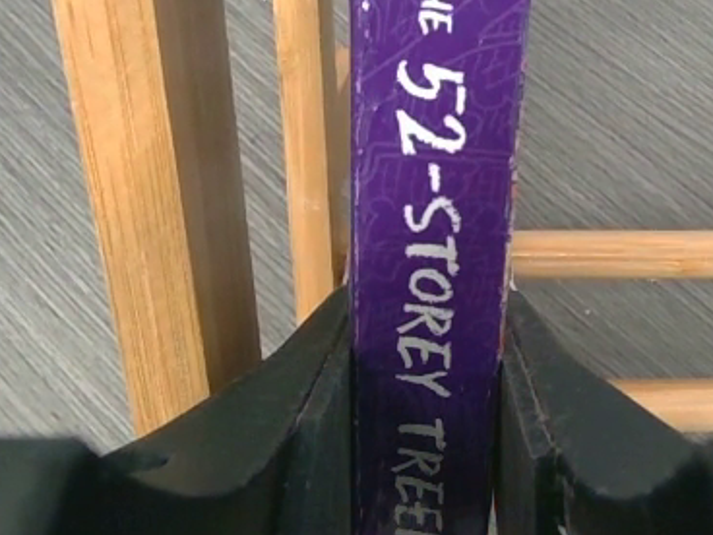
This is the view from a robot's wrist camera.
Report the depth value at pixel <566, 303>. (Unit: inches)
11.4 inches
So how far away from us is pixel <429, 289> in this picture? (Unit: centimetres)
10.4 centimetres
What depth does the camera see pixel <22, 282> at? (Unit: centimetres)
30.9 centimetres
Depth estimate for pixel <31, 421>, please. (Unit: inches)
11.6 inches
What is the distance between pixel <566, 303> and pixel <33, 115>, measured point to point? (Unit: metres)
0.211 metres
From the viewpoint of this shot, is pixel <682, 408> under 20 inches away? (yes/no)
yes
